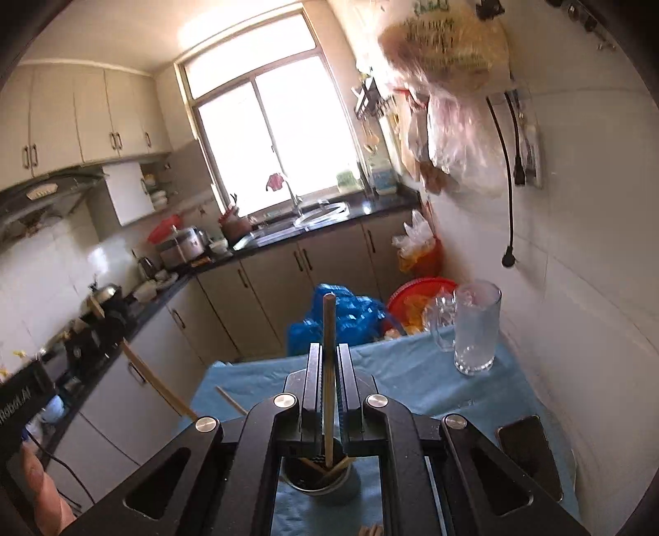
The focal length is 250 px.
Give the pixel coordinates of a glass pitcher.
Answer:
(476,330)

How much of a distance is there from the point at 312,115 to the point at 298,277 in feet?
3.992

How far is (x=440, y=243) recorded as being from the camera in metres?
1.070

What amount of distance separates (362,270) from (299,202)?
69.9cm

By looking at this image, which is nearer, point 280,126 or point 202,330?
point 202,330

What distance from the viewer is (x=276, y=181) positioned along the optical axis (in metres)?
1.540

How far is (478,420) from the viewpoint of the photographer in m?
0.295

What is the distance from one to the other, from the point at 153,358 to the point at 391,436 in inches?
51.52

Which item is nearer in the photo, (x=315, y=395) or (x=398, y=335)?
(x=315, y=395)

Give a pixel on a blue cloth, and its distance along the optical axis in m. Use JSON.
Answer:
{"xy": [404, 379], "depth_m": 0.426}

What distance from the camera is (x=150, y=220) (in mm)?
1720

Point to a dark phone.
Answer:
(529,452)

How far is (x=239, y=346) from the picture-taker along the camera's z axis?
176.4 centimetres

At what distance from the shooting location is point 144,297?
122.2 cm

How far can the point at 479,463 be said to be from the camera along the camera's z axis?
0.048 metres

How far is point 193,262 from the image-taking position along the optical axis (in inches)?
58.44

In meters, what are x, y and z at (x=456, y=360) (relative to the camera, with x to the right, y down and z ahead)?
(0.244, 0.140, 0.406)

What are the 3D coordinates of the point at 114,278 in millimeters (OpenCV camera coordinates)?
(-1450, -38, 1298)

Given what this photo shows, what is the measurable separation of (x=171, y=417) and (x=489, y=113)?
1.635 metres
